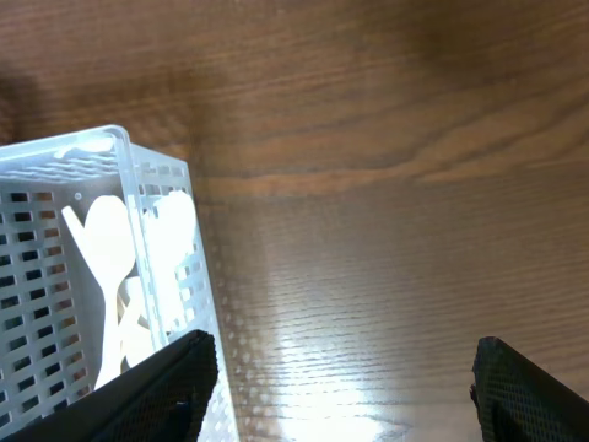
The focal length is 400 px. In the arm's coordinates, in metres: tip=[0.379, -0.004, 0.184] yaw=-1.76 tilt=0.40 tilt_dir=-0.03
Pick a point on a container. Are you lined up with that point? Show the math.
Container: at (28, 314)
Spot straight below the gripper: (362, 259)
Error right in the picture ~ -0.220 m
Error up in the picture ~ -0.034 m
Picture right, in the arm's axes = (cos(yaw), sin(yaw)) = (cos(-1.76), sin(-1.76)) = (-0.188, -0.982)
Picture up, in the arm's axes = (-sin(yaw), cos(yaw)) = (0.982, -0.188)
Move = error right * picture right + error up * picture up = -0.220 * (-0.188, -0.982) + (-0.034) * (0.982, -0.188) = (0.008, 0.222) m
Goal = tip + move = (0.379, -0.004) + (0.008, 0.222) = (0.387, 0.218) m
Distance to move = sqrt(0.008**2 + 0.222**2) = 0.222 m
Lined up (within 0.02 m)? 0.222 >= 0.02, so no
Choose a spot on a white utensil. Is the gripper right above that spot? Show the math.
White utensil: at (104, 237)
Spot straight below the gripper: (362, 259)
Error right in the picture ~ -0.182 m
Error up in the picture ~ 0.016 m
Picture right, in the arm's axes = (cos(yaw), sin(yaw)) = (cos(-1.76), sin(-1.76)) = (-0.188, -0.982)
Picture up, in the arm's axes = (-sin(yaw), cos(yaw)) = (0.982, -0.188)
Move = error right * picture right + error up * picture up = -0.182 * (-0.188, -0.982) + 0.016 * (0.982, -0.188) = (0.050, 0.176) m
Goal = tip + move = (0.379, -0.004) + (0.050, 0.176) = (0.429, 0.172) m
Distance to move = sqrt(0.050**2 + 0.176**2) = 0.183 m
Lined up (within 0.02 m)? 0.183 >= 0.02, so no
